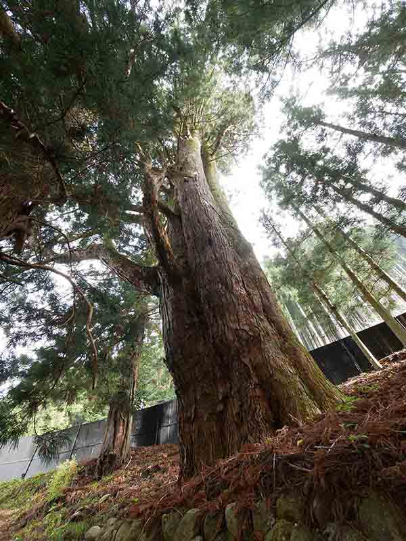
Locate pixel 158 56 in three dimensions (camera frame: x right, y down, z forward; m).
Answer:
(-0.62, -2.99, 3.26)

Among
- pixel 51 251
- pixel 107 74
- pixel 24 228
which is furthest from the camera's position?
pixel 51 251

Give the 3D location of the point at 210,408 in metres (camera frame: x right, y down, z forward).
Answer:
(0.06, 1.12, 1.89)

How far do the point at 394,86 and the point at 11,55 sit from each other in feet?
22.1

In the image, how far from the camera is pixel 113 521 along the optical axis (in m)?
1.54

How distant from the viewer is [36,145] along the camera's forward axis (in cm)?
173

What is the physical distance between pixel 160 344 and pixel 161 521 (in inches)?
282

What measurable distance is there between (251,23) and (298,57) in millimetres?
979

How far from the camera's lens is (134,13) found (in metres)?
2.55

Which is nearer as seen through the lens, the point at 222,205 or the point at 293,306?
the point at 222,205

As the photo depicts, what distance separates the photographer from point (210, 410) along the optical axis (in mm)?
1876

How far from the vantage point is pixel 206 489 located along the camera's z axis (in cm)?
121

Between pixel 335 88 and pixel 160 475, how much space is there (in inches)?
360

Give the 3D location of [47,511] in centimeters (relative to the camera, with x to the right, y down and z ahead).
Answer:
(-241, 375, 363)

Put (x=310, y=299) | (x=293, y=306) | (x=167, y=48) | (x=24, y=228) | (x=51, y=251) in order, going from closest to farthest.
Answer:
(x=24, y=228) < (x=167, y=48) < (x=51, y=251) < (x=310, y=299) < (x=293, y=306)

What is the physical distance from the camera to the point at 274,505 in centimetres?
90

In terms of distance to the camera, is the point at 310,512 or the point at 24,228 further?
the point at 24,228

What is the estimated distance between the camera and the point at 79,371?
12.1 ft

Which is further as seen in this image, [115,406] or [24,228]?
[115,406]

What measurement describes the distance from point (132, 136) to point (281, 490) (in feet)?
9.22

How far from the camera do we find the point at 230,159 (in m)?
8.01

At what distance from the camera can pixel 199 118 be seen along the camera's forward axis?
21.2 ft

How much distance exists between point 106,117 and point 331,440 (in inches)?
109
